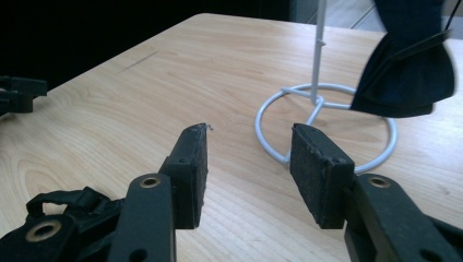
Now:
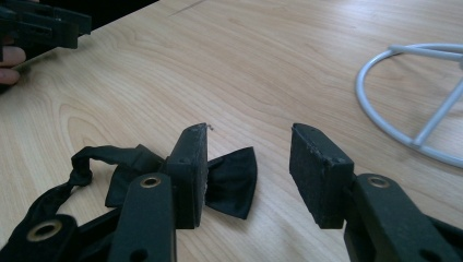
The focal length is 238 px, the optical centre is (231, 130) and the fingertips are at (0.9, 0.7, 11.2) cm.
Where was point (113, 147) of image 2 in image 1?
[62, 192]
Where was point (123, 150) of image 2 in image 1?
[71, 192]
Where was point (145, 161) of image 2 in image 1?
[87, 198]
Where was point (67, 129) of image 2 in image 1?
[24, 181]
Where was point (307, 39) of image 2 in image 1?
[226, 86]
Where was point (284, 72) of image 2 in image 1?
[205, 115]
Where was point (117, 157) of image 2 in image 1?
[64, 198]
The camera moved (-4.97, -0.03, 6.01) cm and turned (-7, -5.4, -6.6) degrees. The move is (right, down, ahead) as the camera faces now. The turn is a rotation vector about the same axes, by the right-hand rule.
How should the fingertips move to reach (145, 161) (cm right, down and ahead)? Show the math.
Match in image 1: (87, 198)
Lens distortion: small
Without the rotation = (87, 198) rotated by (7, 5.4, 6.6) degrees = (114, 151)
Parallax in x = 114 − 145 = -31 px
Pixels from centre = 114 − 231 = -117 px
Depth = (focal length × move right − pixels from centre × move ahead) ÷ parallax = (238 × (-4.97) − (-117) × 6.01) ÷ (-31) = (-1182.86 − (-703.17)) ÷ (-31) = -479.69 ÷ (-31) = 15.5 cm
Right of the camera = (x − centre x) × depth ÷ focal length = (145 − 231) × 15.5 ÷ 238 = -5.6 cm
Down from the camera = (y − centre y) × depth ÷ focal length = (161 − 130) × 15.5 ÷ 238 = 2.0 cm
From the fingertips = (right, down, depth) − fingertips = (-5.6, 2.0, 15.5) − (0.9, 0.7, 11.2) = (-6.5, 1.3, 4.3) cm
Is that point where the fingertips would close? no
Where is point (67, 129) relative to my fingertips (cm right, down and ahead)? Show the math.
Match in image 1: (24, 181)
Lens distortion: small
Without the rotation = (24, 181) rotated by (7, 5.4, 6.6) degrees = (60, 128)
Parallax in x = 60 − 67 = -7 px, too small to triangulate
Depth by eye ≈ 21.4 cm
Right of the camera ≈ -14.9 cm
Down from the camera ≈ -0.1 cm
From the fingertips = (right, down, depth) − fingertips = (-14.9, -0.1, 21.4) − (0.9, 0.7, 11.2) = (-15.8, -0.8, 10.2) cm
Is that point where the fingertips would close? no
